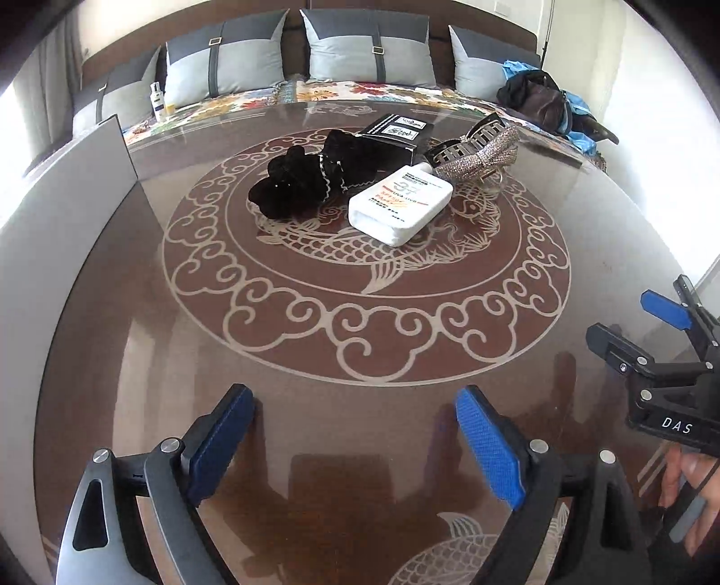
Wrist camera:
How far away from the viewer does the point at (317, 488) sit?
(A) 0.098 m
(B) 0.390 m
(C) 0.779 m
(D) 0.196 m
(A) 0.098 m
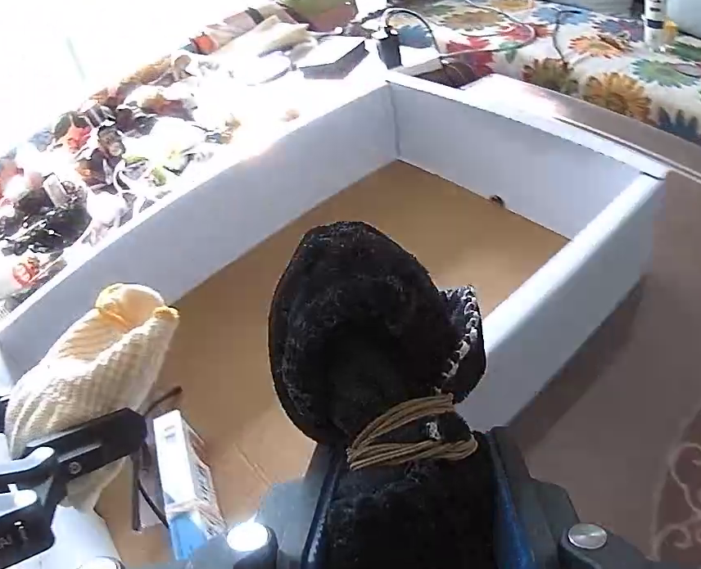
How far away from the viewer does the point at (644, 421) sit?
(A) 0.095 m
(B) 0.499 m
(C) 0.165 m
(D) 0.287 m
(D) 0.287 m
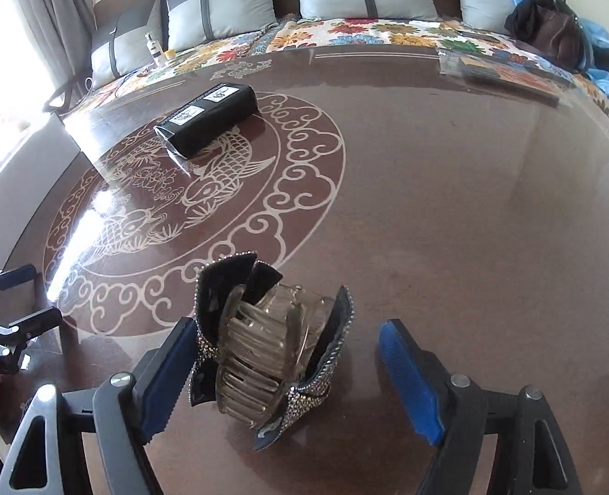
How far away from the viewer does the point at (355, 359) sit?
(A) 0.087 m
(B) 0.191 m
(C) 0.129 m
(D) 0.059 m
(C) 0.129 m
